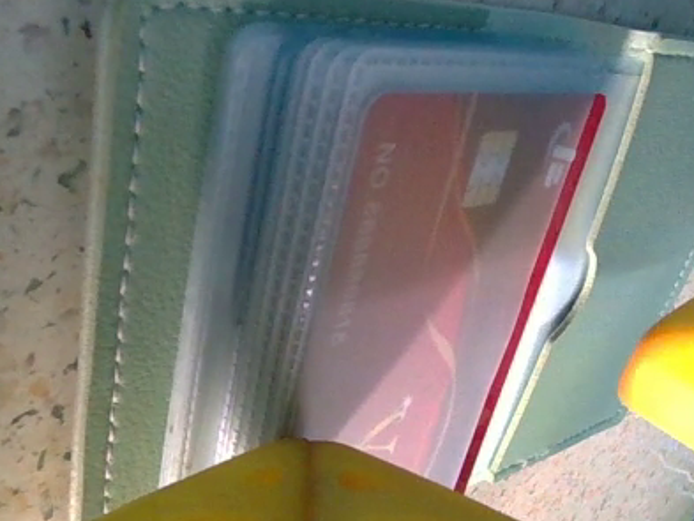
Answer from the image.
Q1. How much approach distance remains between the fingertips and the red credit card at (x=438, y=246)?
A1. roughly 15 mm

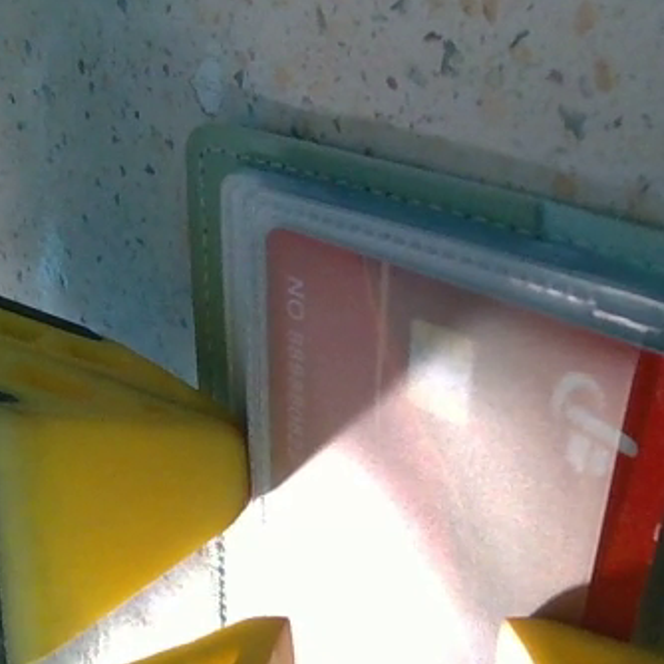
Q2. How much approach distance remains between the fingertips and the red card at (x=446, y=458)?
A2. roughly 10 mm

